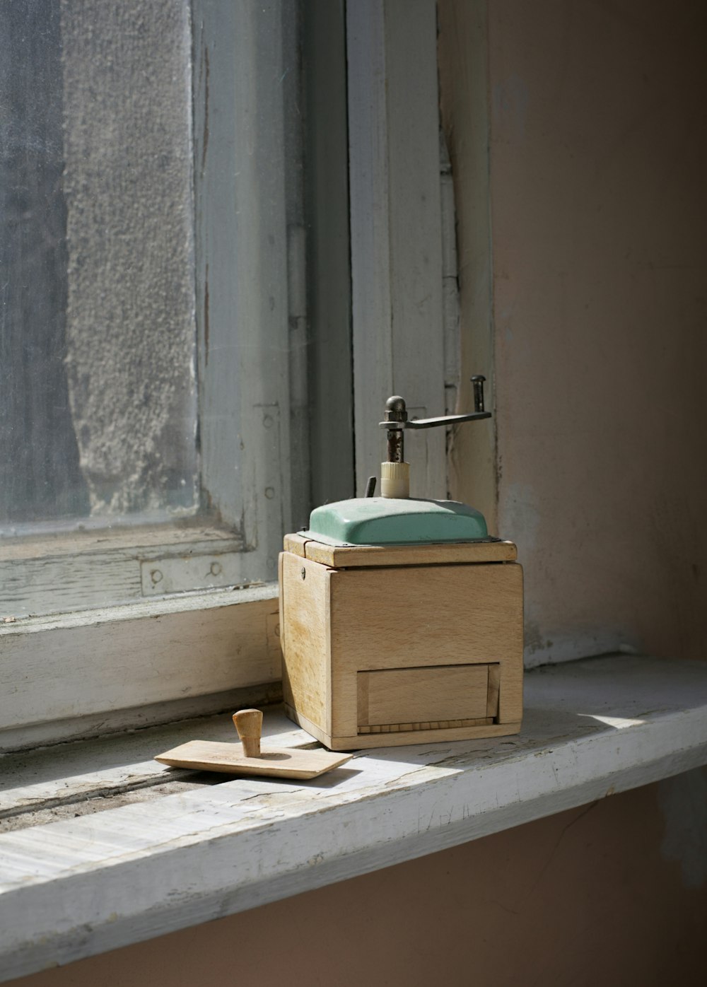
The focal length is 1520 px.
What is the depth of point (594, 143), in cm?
113.3
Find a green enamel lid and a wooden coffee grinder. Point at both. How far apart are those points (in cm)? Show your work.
Green enamel lid: pixel (394, 522), depth ≈ 89.4 cm
Wooden coffee grinder: pixel (401, 614), depth ≈ 88.0 cm
Difference in the image plane ≈ 5.3 cm
Depth difference = 89.4 − 88.0 = 1.4 cm
Total distance = √(difference in the image plane² + depth difference²) = √(5.3² + 1.4²) = 5.5 cm
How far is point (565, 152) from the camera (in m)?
1.115
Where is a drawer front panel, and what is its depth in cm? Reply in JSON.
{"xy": [425, 695], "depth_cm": 88.9}
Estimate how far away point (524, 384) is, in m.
1.094
